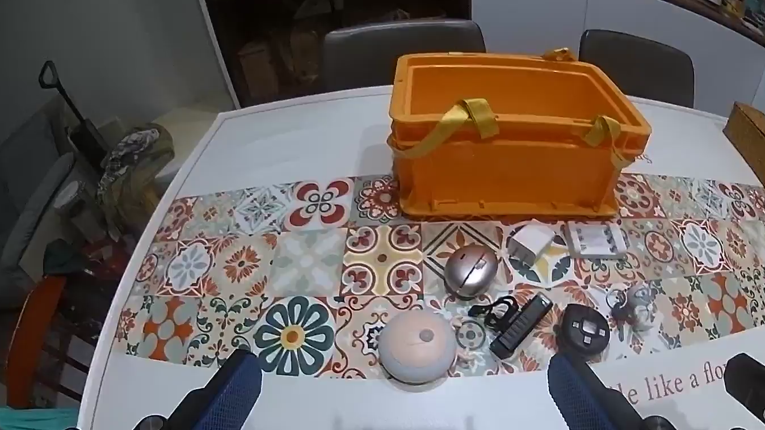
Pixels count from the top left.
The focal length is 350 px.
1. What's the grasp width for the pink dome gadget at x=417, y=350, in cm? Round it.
7
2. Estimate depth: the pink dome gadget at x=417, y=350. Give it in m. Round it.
0.30
